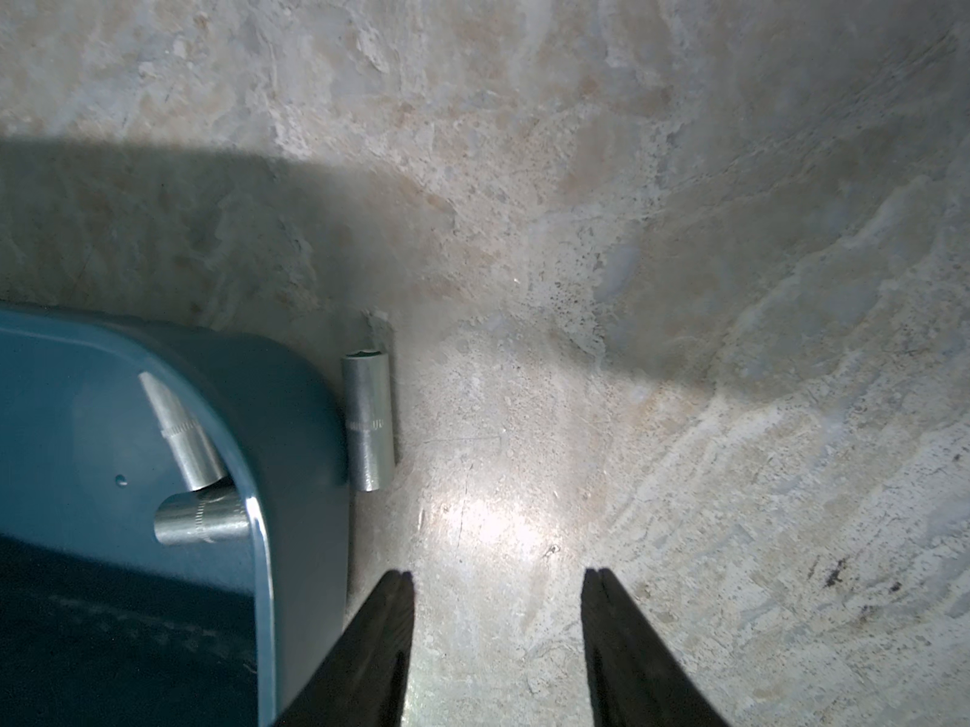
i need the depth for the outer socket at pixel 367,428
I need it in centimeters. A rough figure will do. Roughly 14 cm.
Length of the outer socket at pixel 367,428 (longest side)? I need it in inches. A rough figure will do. Around 2 in long.
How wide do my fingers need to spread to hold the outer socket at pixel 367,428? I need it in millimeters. Looks like 16 mm.
